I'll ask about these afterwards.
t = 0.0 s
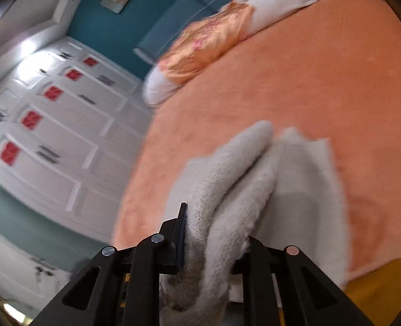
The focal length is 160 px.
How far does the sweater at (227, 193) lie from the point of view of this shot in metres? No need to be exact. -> 0.11
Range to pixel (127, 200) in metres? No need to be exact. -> 0.71
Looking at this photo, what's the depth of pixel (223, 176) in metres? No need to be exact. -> 0.11
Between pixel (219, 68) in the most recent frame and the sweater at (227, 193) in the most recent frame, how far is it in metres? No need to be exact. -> 0.76
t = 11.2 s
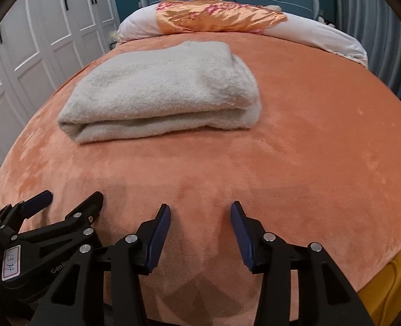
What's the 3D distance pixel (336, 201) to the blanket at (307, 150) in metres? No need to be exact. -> 0.06
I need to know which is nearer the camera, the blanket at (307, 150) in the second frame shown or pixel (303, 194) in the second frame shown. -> pixel (303, 194) in the second frame shown
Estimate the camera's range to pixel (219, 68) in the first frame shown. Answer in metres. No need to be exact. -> 0.70
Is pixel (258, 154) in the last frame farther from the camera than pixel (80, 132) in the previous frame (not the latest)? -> no
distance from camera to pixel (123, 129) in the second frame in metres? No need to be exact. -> 0.17
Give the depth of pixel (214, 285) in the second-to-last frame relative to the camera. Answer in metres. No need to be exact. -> 0.07
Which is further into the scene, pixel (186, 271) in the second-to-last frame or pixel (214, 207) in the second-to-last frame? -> pixel (214, 207) in the second-to-last frame
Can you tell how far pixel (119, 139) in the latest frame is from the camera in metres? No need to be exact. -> 0.18
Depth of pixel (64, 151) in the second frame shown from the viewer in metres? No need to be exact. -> 0.18
